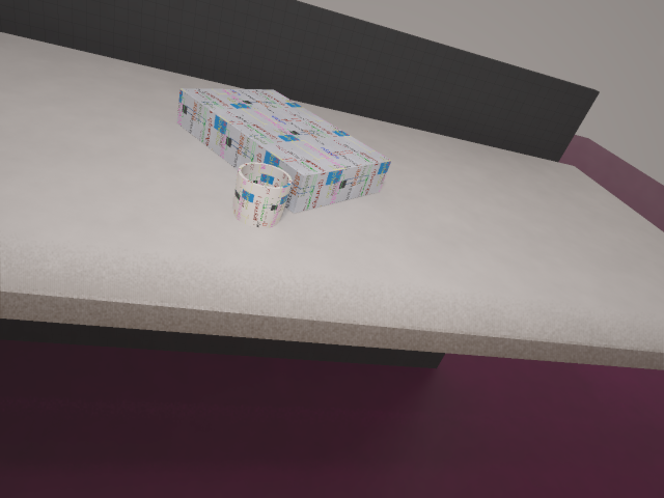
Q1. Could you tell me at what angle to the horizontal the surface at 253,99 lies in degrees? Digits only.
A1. 0

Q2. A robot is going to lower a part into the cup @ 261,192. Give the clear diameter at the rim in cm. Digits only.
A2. 4.9

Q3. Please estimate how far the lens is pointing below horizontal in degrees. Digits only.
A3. 32

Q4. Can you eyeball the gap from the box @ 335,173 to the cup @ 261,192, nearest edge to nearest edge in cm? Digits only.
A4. 1.6

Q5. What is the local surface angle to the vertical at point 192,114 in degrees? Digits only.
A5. 0

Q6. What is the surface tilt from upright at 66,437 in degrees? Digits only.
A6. 90

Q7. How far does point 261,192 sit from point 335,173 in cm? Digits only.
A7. 11.5

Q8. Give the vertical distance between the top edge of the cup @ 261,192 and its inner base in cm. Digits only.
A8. 4.6

